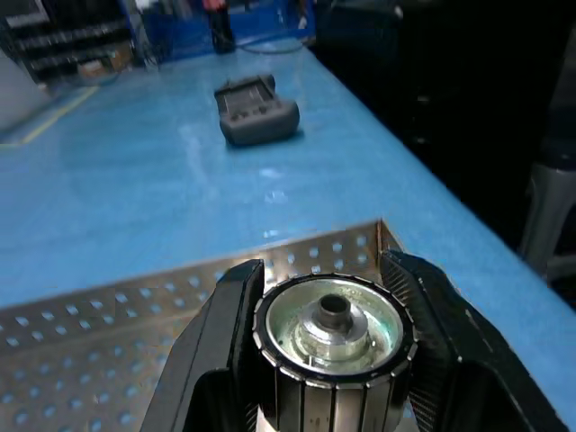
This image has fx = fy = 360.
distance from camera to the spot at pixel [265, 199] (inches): 11.8
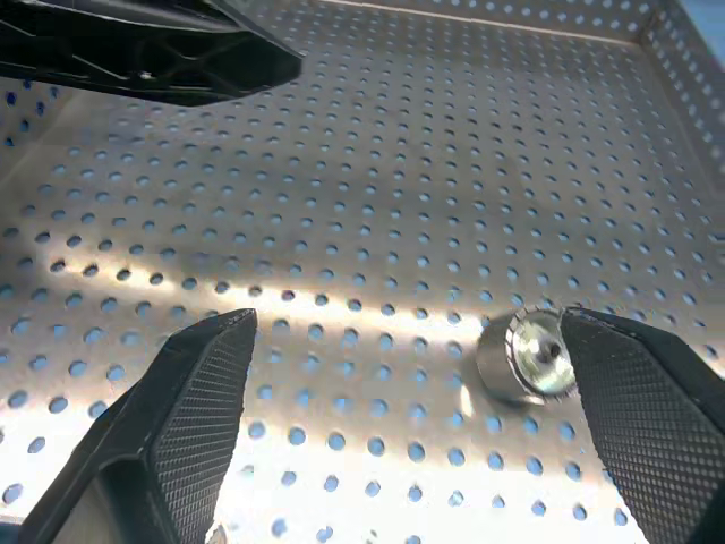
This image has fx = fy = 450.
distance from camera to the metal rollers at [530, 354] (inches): 7.0
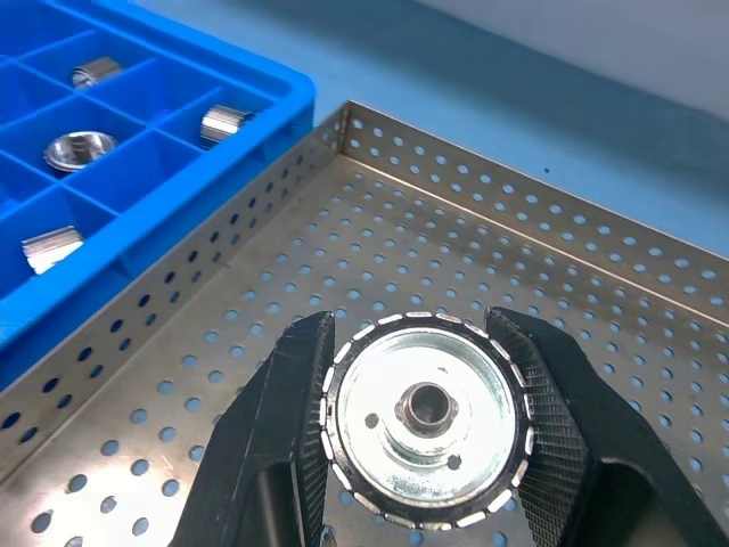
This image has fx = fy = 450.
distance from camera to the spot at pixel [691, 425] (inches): 9.1
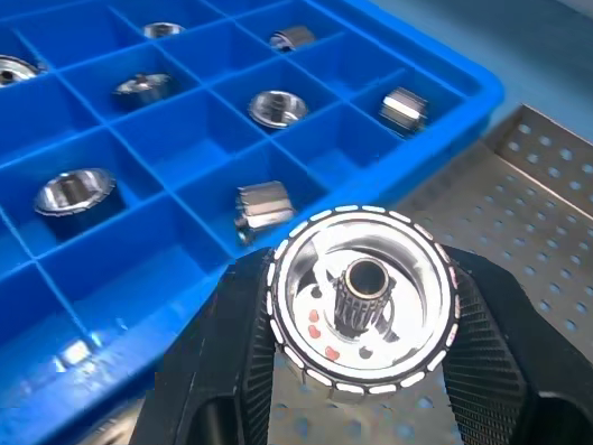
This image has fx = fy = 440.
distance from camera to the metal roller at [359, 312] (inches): 3.1
